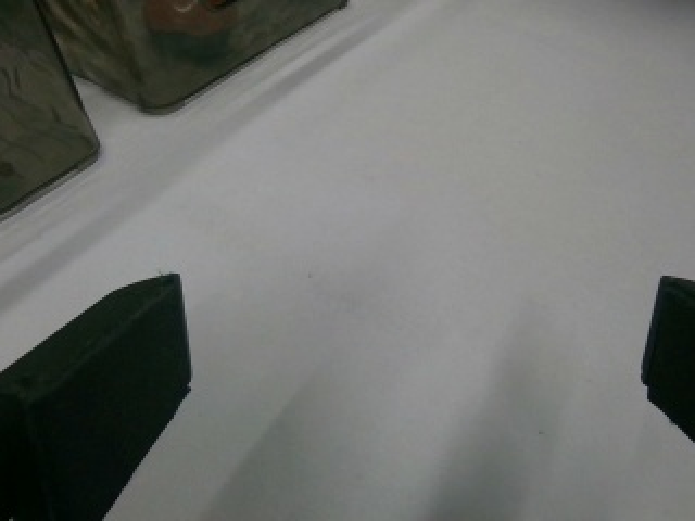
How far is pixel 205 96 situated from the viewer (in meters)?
0.21

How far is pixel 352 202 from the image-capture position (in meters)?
0.17

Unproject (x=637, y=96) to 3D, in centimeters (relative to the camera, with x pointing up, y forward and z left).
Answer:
(8.4, 23.1, -14.8)

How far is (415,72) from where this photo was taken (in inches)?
9.18

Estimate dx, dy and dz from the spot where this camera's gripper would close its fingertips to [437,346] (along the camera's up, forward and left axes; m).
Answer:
(-0.018, 0.026, -0.011)

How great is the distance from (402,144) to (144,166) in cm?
10.2

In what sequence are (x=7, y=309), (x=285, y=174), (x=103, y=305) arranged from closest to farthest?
(x=103, y=305), (x=7, y=309), (x=285, y=174)

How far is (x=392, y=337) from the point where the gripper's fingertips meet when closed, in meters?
0.03

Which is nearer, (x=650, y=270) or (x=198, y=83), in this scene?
(x=650, y=270)

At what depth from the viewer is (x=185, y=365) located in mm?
85

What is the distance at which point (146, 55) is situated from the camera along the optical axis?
0.598 feet

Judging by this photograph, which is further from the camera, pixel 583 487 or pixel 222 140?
pixel 222 140

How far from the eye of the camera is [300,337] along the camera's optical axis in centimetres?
13.9

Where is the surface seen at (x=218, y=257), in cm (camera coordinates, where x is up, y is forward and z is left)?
(0.1, 15.6, 4.2)

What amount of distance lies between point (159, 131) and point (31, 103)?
48 mm

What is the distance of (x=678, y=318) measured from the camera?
7.1cm

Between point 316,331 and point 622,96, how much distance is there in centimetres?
20.3

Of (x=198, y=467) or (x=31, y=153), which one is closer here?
(x=198, y=467)

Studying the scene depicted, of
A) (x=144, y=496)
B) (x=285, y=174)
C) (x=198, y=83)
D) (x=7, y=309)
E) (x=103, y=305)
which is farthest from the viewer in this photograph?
(x=198, y=83)

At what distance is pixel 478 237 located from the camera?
0.17m

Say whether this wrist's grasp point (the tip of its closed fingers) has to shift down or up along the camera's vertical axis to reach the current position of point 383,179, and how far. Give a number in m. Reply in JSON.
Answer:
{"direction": "up", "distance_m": 0.039}

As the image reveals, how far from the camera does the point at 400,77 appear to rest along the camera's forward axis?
22.9 cm

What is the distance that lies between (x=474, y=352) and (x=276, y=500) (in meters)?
0.07

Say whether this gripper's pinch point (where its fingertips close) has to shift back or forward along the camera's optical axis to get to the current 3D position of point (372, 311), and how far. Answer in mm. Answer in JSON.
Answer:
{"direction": "forward", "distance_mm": 33}

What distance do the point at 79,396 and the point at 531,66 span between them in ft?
0.84

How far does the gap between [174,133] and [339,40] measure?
0.352 feet

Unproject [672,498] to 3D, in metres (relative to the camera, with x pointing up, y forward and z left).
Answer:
(-0.060, 0.114, -0.082)
